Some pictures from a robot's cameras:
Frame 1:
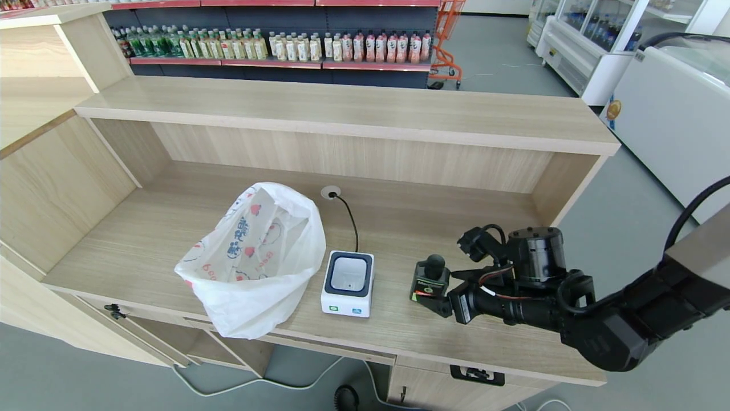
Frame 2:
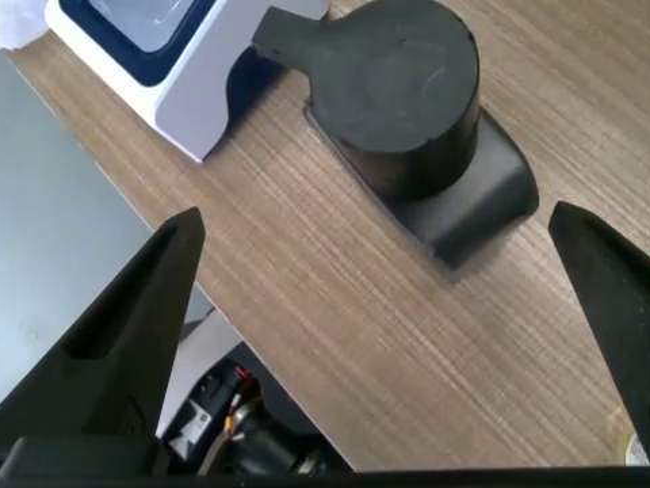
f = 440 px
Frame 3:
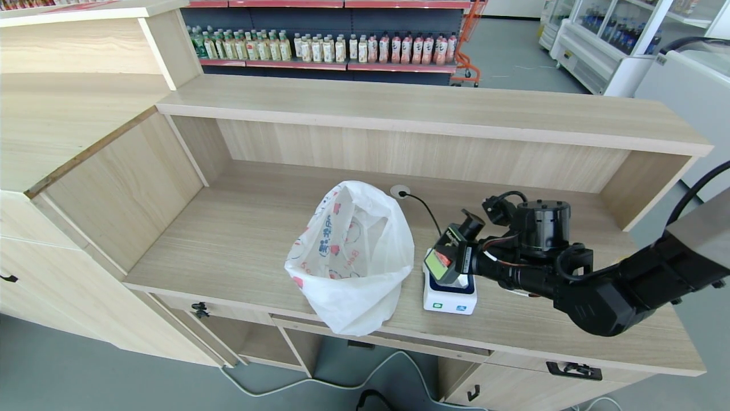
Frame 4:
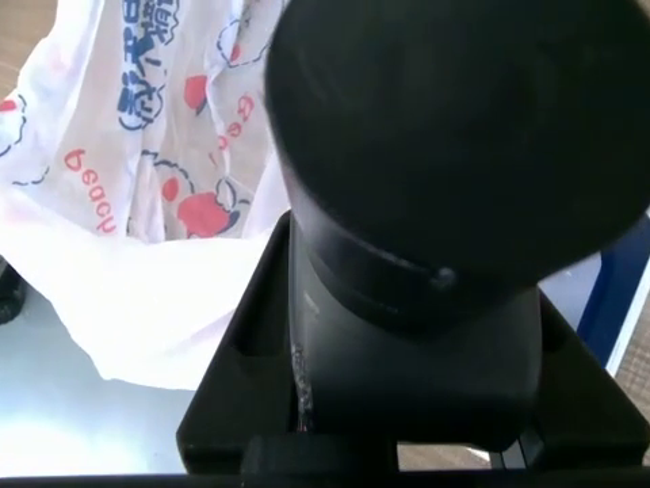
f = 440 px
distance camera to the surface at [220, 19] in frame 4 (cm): 31.4
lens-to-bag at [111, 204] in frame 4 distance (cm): 32.4
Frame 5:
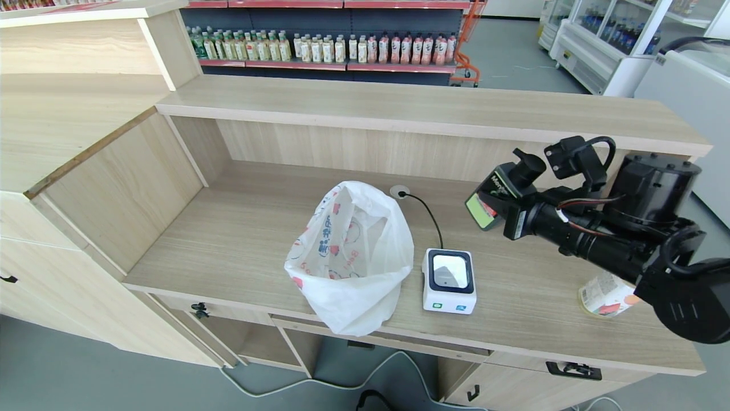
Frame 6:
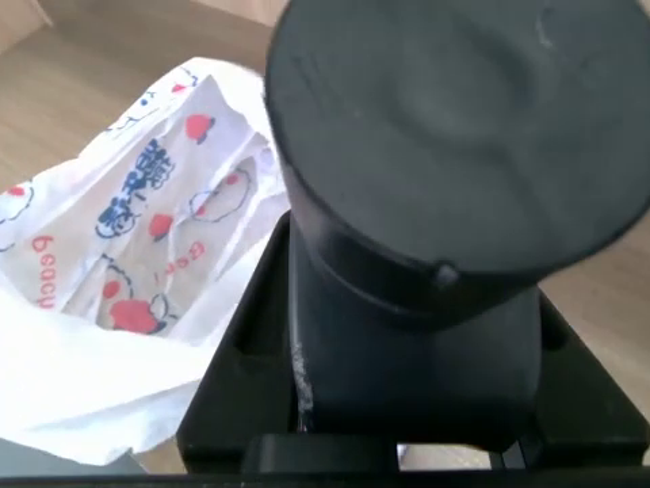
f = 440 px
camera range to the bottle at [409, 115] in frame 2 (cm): 7.3
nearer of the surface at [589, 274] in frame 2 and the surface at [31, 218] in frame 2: surface at [589, 274] in frame 2
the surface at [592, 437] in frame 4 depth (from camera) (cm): 7.1
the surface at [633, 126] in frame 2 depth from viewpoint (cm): 18.5
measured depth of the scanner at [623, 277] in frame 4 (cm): 12.9
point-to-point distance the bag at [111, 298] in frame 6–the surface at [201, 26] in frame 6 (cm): 43.9
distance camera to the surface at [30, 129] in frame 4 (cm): 29.2
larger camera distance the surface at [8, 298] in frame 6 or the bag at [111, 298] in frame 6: bag at [111, 298] in frame 6
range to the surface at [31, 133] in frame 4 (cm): 29.4
